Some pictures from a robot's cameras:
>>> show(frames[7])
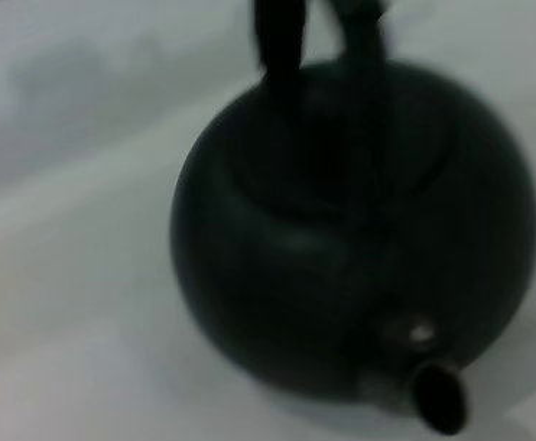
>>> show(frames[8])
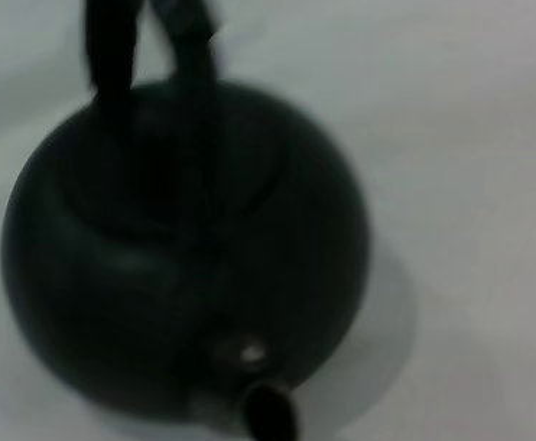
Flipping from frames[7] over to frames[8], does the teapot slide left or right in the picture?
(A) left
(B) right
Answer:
A
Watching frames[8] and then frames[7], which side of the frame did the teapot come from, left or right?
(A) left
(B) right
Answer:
A
